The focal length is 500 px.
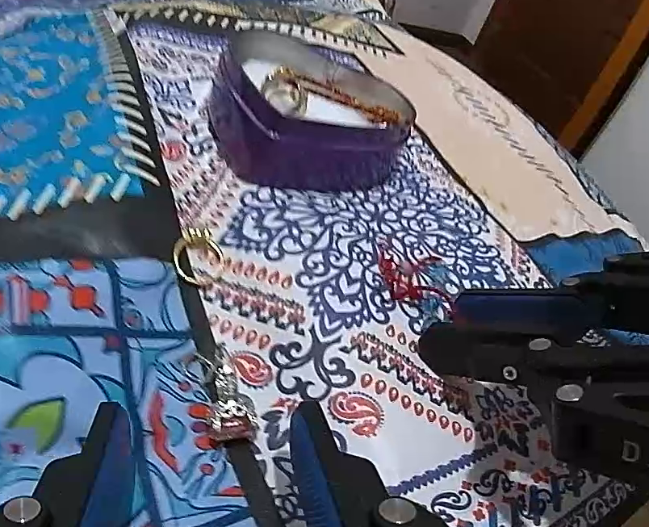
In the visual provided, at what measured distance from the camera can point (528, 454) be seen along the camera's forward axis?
0.504ft

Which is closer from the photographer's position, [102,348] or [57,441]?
[57,441]

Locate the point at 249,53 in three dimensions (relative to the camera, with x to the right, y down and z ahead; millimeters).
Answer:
(-35, -111, 243)

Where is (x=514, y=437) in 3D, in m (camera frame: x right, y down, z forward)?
(0.069, 0.058, 0.158)

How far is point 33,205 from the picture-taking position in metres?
0.16

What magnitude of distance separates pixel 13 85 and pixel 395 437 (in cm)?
25.2

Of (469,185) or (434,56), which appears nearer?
(469,185)

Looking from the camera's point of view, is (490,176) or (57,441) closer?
(57,441)

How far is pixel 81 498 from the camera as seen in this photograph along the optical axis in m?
0.07

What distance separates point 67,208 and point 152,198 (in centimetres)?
3.4

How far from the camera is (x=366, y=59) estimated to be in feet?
1.17

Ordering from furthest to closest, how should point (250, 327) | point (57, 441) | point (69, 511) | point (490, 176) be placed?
point (490, 176) > point (250, 327) > point (57, 441) > point (69, 511)

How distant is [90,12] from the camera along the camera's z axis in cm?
29.2

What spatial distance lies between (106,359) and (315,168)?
115 millimetres

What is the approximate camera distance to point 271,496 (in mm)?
128

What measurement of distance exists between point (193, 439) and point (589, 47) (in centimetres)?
201.9

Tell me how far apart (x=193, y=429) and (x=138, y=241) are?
72 mm

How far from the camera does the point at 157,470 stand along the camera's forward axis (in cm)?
12.6

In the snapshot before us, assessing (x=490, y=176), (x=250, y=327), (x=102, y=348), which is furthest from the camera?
(x=490, y=176)

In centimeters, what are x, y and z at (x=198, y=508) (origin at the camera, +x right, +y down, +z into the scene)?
(-3.2, 6.8, 12.2)

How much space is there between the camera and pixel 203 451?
13.6cm

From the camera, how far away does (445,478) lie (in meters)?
0.14

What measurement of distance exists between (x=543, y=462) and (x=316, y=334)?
9.4 cm
